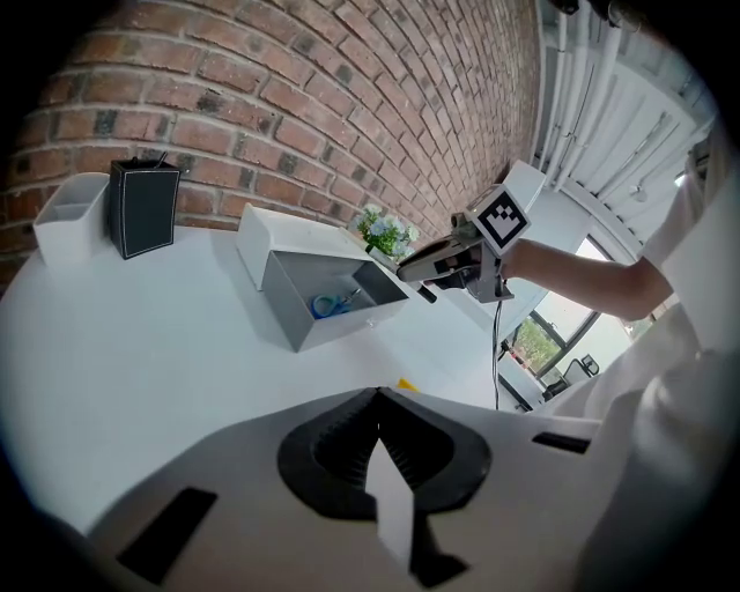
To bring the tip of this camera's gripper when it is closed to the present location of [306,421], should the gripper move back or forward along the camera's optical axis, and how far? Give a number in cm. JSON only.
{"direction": "back", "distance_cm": 4.9}

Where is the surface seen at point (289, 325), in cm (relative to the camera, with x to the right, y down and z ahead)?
(-9.4, 3.0, 18.6)

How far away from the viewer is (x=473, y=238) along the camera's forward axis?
7.89 inches

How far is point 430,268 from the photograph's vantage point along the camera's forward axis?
238 mm

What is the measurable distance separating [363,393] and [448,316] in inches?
22.46

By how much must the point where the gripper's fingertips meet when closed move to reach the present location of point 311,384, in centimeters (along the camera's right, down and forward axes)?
(-7.2, 3.6, 5.7)

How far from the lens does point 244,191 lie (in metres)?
0.275

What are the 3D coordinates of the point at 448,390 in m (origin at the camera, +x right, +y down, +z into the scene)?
(0.131, 0.160, 0.271)

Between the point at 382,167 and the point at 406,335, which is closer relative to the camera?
the point at 406,335

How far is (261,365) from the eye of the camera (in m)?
0.151

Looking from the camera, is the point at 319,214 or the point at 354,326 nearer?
the point at 354,326

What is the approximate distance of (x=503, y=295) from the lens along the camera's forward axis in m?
0.238

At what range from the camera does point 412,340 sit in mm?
340

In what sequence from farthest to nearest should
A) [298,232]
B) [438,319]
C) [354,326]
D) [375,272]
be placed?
[438,319] > [375,272] > [298,232] > [354,326]

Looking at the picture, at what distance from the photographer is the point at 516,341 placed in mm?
2224

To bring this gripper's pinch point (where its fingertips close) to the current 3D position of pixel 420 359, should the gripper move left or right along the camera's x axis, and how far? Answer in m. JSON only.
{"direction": "right", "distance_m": 0.079}

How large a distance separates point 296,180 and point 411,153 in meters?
0.393

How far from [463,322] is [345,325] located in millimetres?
584

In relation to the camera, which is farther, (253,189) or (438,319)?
(438,319)

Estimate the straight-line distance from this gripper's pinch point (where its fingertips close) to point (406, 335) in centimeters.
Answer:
24.0

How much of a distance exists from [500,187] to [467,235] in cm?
7.3

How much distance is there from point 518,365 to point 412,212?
264.8 centimetres

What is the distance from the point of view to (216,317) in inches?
6.19

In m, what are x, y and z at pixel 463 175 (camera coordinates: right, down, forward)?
(0.479, -0.658, 0.750)

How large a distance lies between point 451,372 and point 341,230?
417mm

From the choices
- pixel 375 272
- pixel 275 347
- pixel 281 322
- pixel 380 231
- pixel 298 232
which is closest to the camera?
pixel 275 347

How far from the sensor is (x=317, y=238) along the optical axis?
297mm
